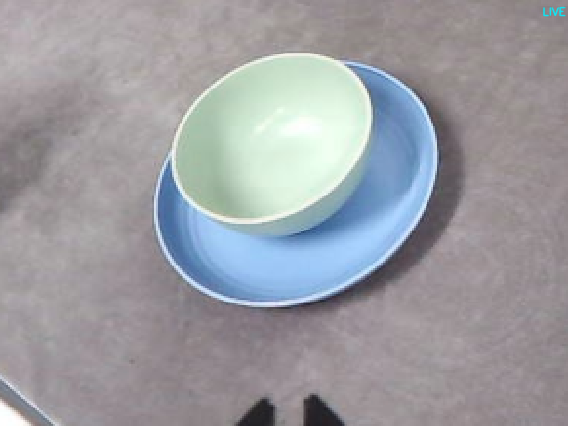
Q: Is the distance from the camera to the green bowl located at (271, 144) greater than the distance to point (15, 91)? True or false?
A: False.
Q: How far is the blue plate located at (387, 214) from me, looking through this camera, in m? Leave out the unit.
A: 0.439
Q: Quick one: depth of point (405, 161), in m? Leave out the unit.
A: 0.453
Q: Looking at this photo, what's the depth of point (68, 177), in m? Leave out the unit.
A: 0.561
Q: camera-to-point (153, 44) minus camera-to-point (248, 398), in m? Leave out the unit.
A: 0.208
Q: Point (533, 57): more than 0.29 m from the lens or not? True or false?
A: True.
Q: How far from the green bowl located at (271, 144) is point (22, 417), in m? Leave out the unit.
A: 0.254
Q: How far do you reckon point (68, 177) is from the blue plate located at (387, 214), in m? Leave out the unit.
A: 0.273
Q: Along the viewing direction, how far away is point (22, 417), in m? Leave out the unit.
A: 0.452
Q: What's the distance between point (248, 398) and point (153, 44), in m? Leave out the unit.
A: 0.347
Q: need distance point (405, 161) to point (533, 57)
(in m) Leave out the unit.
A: 0.118
